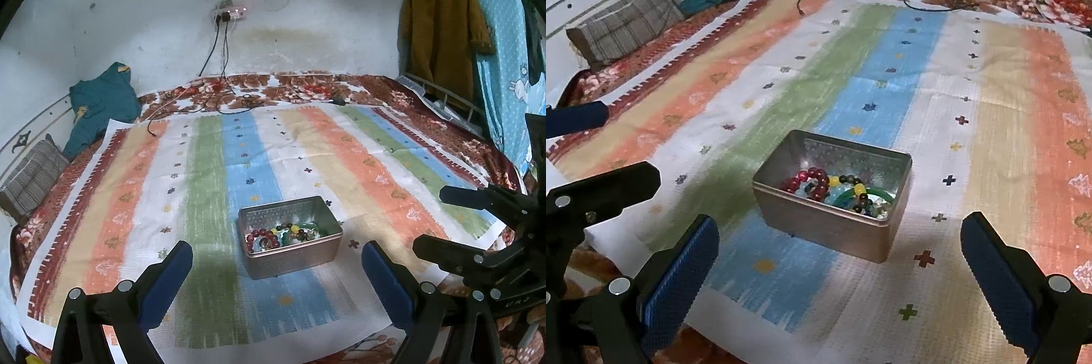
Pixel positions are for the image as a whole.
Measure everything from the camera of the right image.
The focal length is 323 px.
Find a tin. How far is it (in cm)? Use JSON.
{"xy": [825, 226], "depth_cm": 29.3}
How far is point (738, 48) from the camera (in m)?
0.702
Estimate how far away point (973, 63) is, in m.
0.575
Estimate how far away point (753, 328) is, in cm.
23.3
